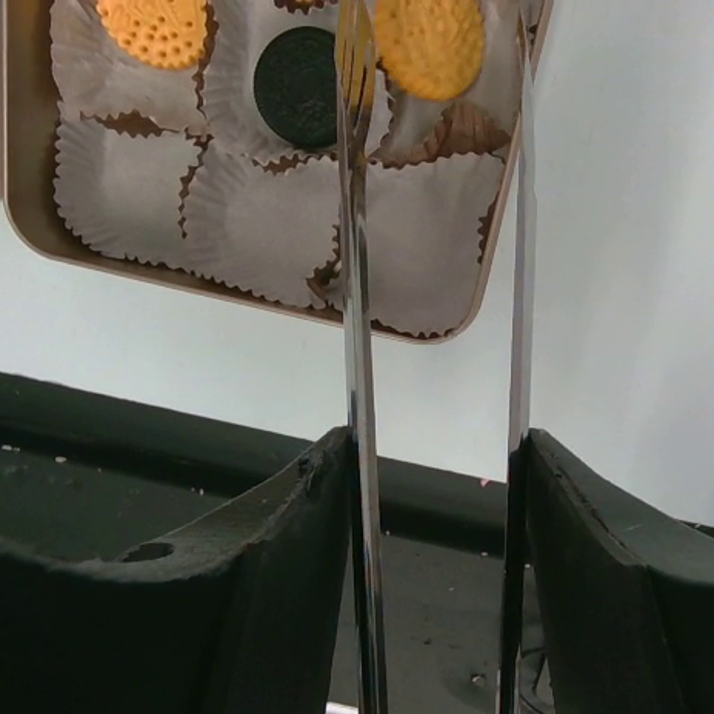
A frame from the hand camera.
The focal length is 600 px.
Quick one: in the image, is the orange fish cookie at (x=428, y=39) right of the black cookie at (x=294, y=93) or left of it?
right
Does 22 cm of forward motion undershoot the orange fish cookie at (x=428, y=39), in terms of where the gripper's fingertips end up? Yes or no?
No
